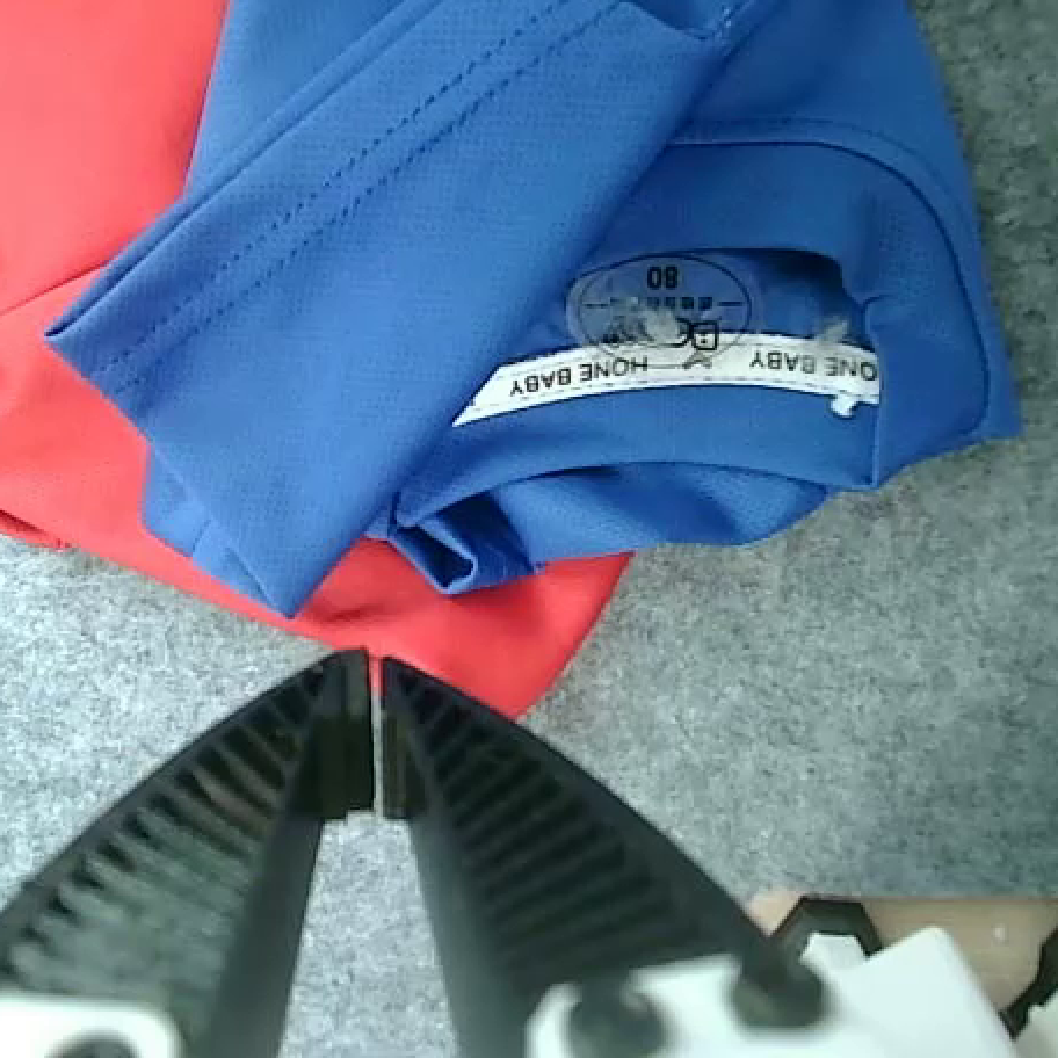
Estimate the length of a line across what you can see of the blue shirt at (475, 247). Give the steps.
Physical span ≈ 16.3 cm
Endpoints: (65, 318), (961, 163)
Span in pixels = √((961 - 65)² + (318 - 163)²) = 909 px
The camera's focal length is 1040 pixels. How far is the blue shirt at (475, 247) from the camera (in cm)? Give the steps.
Depth = focal length × physical span / span in pixels = 1040 × 16.3 / 909 = 18.6 cm
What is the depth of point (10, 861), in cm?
27.4
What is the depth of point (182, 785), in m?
0.105
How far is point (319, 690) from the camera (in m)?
0.126
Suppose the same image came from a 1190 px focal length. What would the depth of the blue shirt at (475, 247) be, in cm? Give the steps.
Depth = focal length × physical span / span in pixels = 1190 × 16.3 / 909 = 21.3 cm
